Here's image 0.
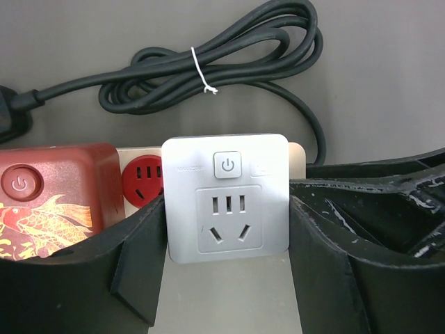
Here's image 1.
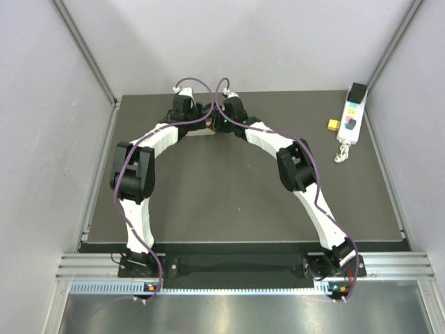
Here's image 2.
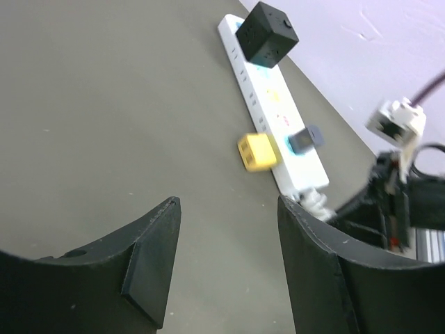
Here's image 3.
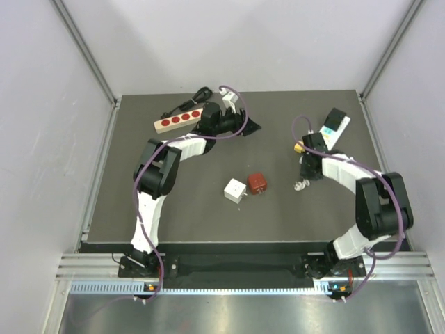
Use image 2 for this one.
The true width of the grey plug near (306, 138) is one inch.
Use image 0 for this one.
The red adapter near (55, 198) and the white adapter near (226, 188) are three inches apart.
